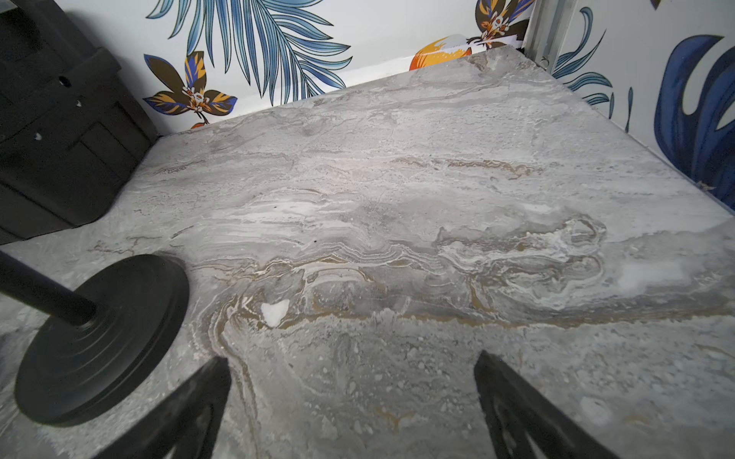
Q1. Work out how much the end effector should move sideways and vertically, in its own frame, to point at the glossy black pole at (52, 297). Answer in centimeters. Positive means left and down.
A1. (+19.7, +2.5)

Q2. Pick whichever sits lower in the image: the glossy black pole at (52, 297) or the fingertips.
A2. the fingertips

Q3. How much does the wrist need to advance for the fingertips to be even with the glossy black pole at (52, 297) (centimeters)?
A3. 6.4

